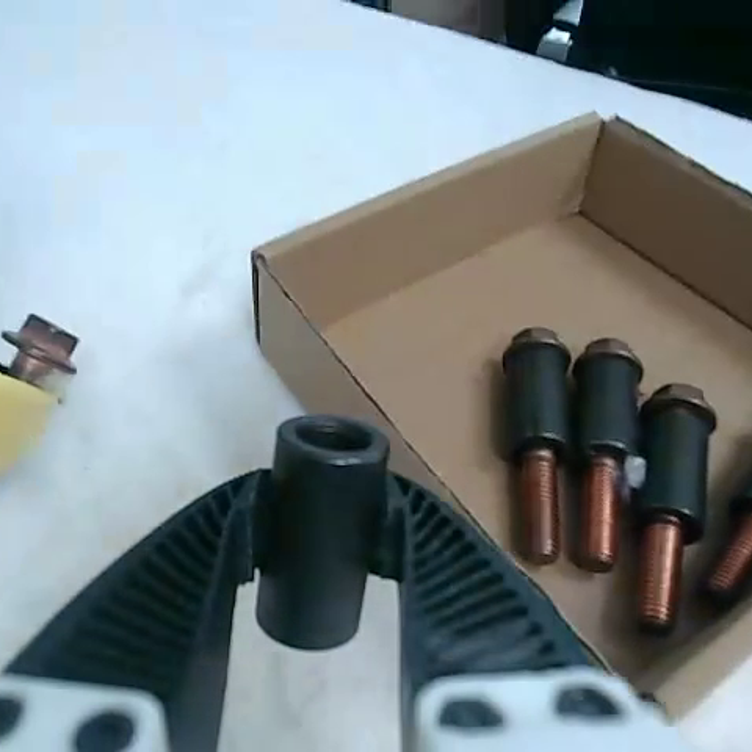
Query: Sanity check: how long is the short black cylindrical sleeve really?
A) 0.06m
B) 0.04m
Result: B
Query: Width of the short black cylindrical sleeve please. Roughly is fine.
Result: 0.02m
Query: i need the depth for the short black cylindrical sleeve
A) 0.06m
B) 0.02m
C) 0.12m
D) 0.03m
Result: C
